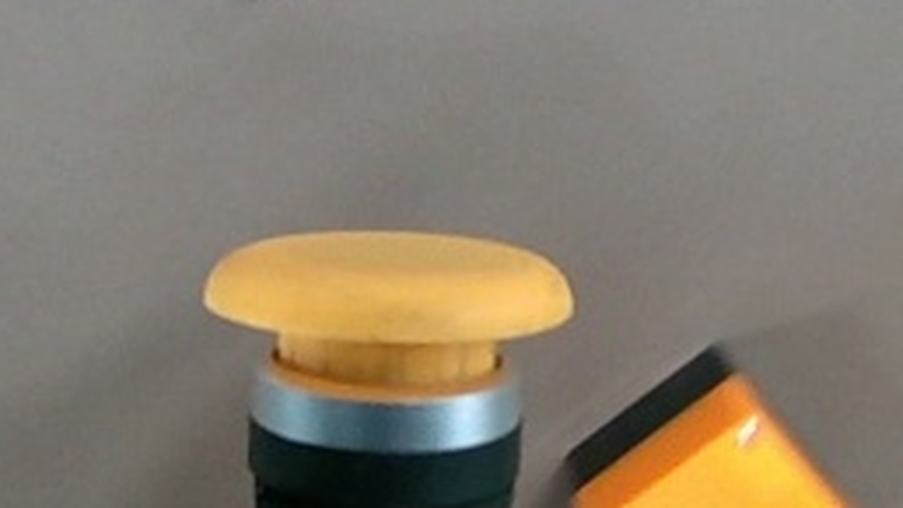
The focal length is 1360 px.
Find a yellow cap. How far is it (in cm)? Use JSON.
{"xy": [397, 313], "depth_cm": 13.7}
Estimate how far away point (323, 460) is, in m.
0.138
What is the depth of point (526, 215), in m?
0.480
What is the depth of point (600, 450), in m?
0.498
